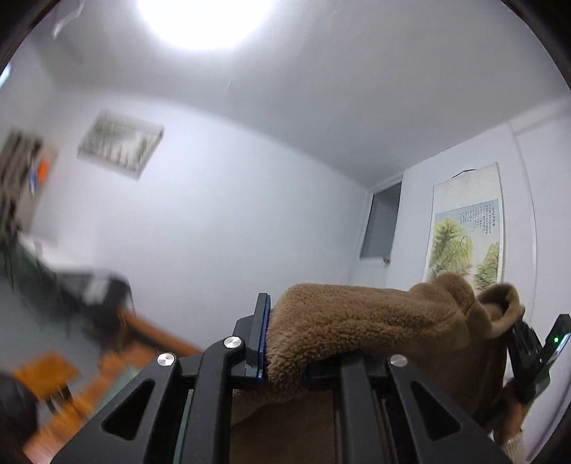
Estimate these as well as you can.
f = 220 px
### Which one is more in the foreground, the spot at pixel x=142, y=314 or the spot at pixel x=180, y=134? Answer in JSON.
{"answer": "spot at pixel x=142, y=314"}

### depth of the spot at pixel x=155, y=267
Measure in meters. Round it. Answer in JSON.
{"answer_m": 1.9}

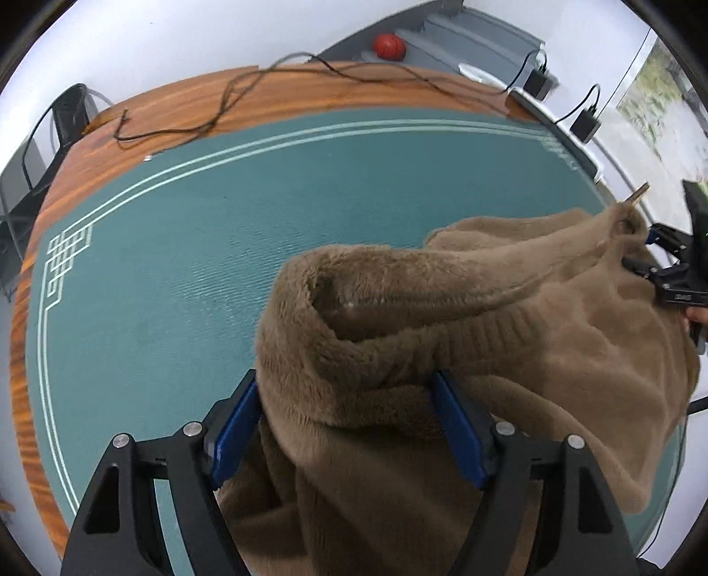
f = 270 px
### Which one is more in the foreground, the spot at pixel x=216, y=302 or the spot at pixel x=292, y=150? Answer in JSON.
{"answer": "spot at pixel x=216, y=302"}

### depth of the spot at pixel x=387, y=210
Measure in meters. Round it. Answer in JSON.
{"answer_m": 0.2}

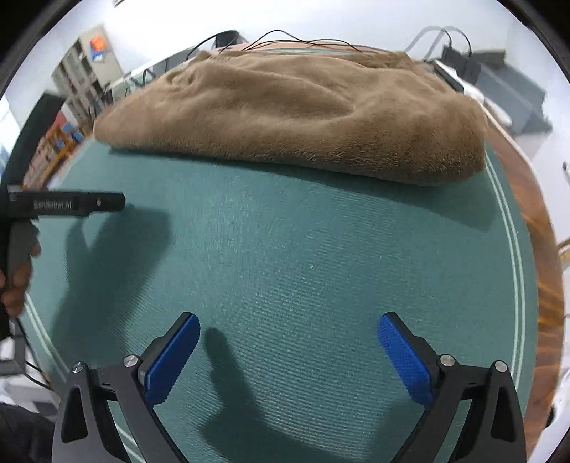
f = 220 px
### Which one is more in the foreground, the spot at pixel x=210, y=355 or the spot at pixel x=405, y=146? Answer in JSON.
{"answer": "spot at pixel x=210, y=355"}

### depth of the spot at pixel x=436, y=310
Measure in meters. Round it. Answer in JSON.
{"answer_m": 0.1}

